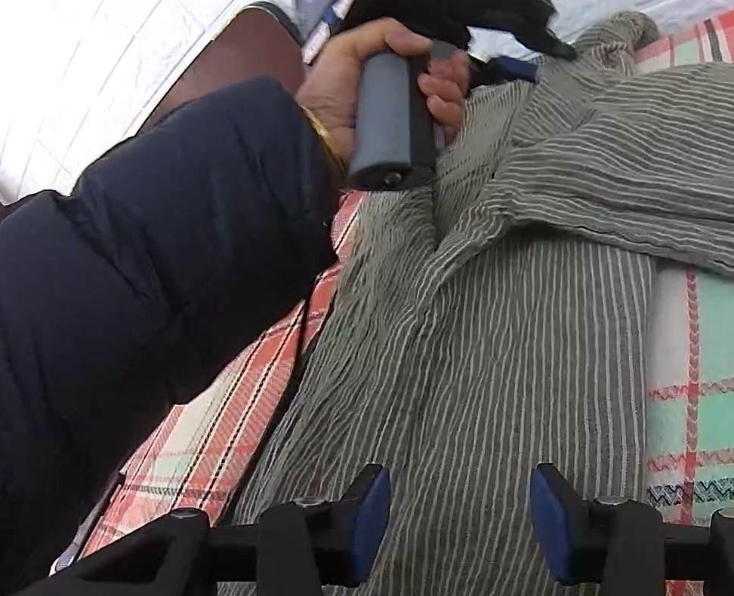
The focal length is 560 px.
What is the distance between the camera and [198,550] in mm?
77

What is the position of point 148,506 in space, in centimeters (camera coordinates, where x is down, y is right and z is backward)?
(18.1, -20.4, -45.9)

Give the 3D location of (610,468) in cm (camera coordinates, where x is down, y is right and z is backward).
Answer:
(5.5, 7.8, -16.4)

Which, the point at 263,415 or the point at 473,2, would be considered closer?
the point at 473,2

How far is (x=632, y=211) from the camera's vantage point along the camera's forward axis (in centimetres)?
24.0

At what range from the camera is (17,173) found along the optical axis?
1.041 m

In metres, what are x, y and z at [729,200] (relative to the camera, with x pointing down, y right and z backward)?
(-0.043, 0.147, -0.196)

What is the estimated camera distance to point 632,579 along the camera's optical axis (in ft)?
0.203

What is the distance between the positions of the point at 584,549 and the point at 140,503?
496mm

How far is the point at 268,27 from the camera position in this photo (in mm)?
556

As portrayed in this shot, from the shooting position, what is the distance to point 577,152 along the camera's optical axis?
0.270 meters

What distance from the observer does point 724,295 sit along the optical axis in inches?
7.28

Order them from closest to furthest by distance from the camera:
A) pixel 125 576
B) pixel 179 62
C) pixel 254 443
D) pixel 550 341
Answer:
1. pixel 125 576
2. pixel 550 341
3. pixel 254 443
4. pixel 179 62

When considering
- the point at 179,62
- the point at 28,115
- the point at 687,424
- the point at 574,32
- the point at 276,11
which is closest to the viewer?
the point at 687,424

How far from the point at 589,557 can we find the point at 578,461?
0.099m

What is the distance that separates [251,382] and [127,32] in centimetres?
51.5

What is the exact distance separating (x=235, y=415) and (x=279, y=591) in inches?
15.92

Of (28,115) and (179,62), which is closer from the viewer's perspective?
(179,62)

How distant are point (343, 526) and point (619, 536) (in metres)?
0.046

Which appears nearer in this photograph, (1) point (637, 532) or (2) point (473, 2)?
(1) point (637, 532)

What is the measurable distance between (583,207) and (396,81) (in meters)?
0.113

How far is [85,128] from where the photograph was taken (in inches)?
32.87

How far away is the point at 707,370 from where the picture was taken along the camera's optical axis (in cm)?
17.0
